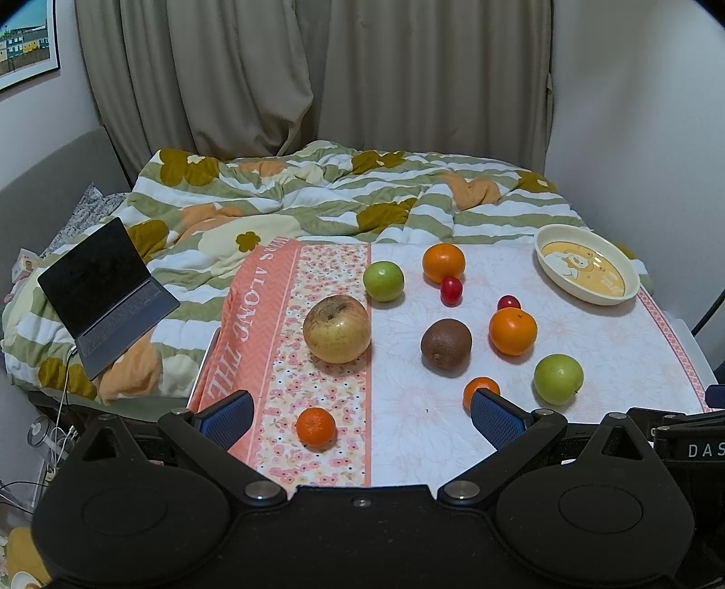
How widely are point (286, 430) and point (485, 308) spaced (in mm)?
285

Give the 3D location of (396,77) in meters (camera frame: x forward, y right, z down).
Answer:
(1.218, 0.150, -1.049)

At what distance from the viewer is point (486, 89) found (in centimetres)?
124.6

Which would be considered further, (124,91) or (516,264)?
(124,91)

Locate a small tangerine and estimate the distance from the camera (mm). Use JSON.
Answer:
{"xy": [316, 427], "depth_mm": 285}

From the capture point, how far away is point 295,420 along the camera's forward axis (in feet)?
1.047

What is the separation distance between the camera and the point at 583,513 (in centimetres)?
4.6

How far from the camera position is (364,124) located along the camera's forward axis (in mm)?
1411

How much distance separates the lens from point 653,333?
0.371 meters

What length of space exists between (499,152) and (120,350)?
176.4cm

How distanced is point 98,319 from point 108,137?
111.8 cm

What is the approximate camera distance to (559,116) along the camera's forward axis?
1.123m

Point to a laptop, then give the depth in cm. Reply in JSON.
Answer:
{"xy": [107, 295], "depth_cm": 72.1}

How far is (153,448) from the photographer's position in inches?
3.28

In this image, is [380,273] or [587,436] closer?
[587,436]

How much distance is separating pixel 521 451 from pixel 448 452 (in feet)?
0.772

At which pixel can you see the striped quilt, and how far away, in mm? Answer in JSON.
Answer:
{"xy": [317, 190], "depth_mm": 1007}

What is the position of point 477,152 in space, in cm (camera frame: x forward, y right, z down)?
(148.1, 57.4, -81.6)

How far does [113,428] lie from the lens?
75 mm

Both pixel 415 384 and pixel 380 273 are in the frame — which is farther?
pixel 380 273

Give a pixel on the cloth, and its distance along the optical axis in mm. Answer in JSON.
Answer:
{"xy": [245, 313], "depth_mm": 420}
